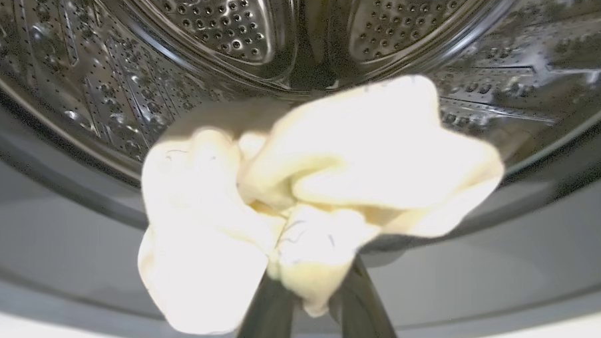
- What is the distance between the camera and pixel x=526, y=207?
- 14.2 cm
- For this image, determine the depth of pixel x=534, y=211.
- 14.0 cm
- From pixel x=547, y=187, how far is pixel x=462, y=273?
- 5.8 cm
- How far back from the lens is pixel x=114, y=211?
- 18.2 cm
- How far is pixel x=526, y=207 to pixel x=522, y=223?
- 0.8 cm
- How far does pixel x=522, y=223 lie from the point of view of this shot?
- 14.3 cm
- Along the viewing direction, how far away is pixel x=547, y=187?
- 13.6 cm
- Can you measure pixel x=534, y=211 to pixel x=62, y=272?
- 22.8 cm
